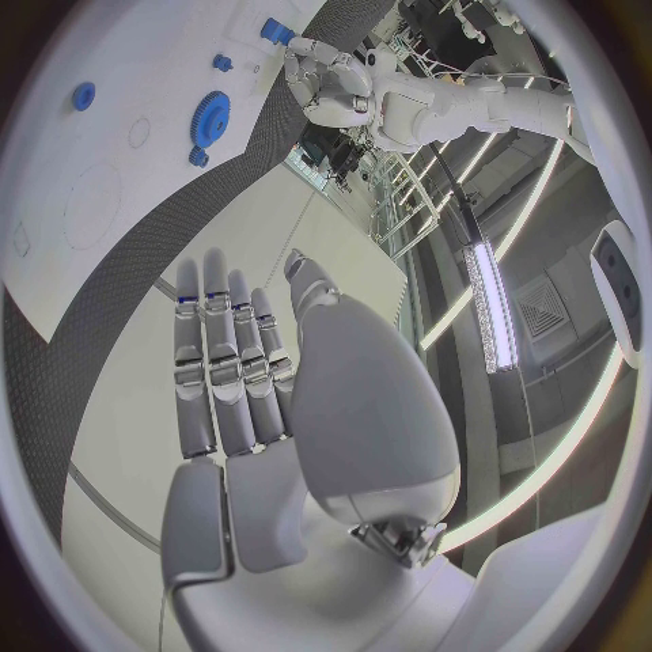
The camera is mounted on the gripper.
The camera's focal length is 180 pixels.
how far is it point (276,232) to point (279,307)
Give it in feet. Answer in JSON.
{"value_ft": 1.3}

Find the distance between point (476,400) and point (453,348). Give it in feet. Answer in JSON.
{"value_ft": 2.1}

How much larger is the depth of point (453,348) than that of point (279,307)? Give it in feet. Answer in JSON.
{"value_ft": 2.6}

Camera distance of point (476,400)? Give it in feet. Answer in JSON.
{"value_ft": 4.8}

